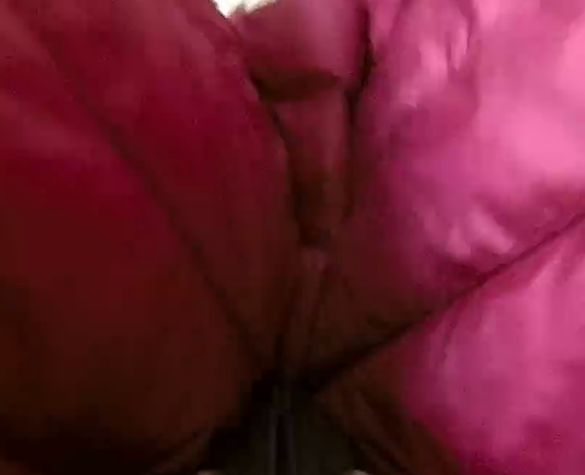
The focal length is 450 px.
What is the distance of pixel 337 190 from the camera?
0.13m

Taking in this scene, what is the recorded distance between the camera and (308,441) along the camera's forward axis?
0.08 metres

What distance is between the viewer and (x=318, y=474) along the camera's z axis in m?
0.07

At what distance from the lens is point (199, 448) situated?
0.08 meters

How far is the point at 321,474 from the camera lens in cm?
7.5
